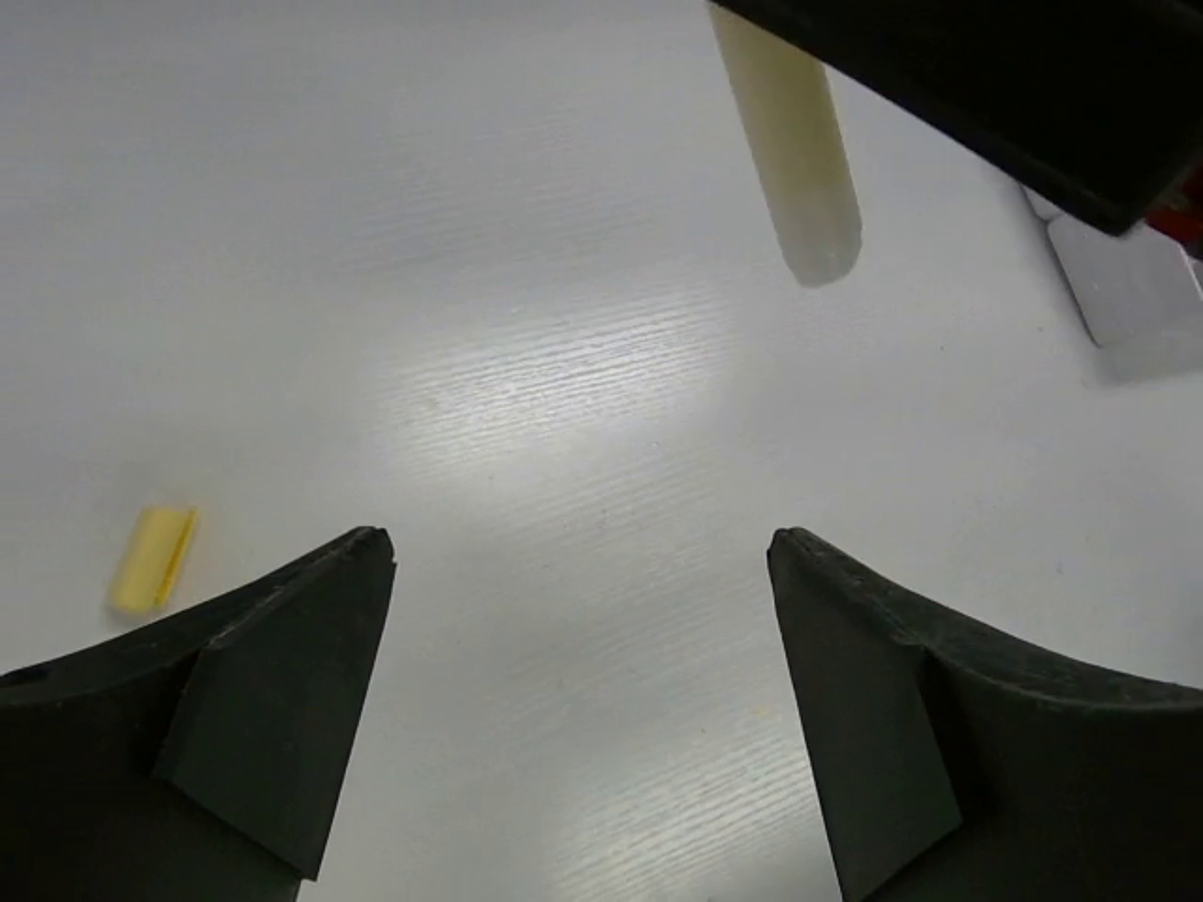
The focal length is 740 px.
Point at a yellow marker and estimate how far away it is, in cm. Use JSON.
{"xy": [160, 540], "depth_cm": 27.8}
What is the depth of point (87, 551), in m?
0.280
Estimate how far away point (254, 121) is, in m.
0.339
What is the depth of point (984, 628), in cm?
9.0
